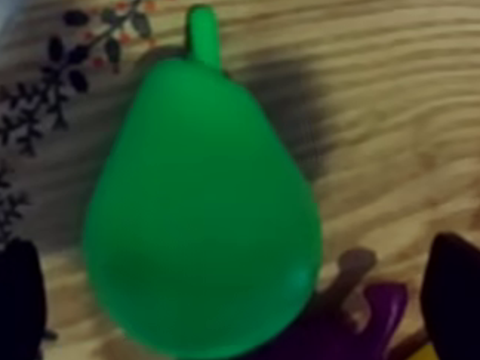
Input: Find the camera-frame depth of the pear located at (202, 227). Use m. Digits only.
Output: 0.148
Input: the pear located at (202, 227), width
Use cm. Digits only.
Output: 6.4
